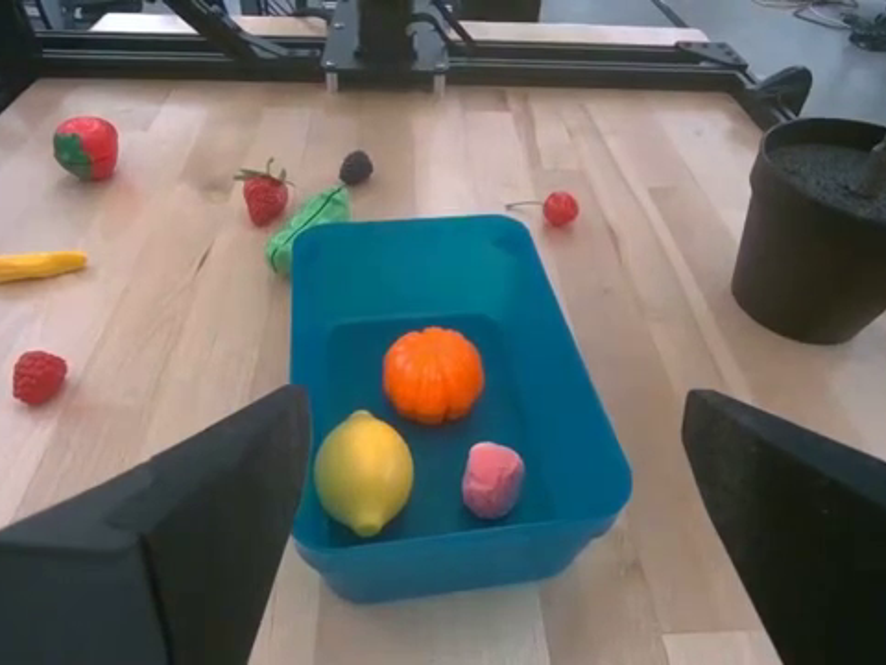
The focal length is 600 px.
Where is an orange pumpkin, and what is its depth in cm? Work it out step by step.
Pixel: (434, 379)
Opposite edges: (384, 375), (482, 375)
Apparent size = 482 − 384 = 98 px
Real size ≈ 5.0 cm
Distance = focal length × real size / apparent size = 600 × 5.0 / 98 = 30.6 cm
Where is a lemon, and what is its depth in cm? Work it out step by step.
Pixel: (364, 459)
Opposite edges: (327, 437), (400, 510)
Apparent size = √((400 − 327)² + (510 − 437)²) = 103 px
Real size ≈ 4.4 cm
Distance = focal length × real size / apparent size = 600 × 4.4 / 103 = 25.6 cm
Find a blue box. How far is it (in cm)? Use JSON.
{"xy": [394, 278], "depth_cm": 35.4}
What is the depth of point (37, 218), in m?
0.434
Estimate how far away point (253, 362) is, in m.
0.344
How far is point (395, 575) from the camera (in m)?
0.227
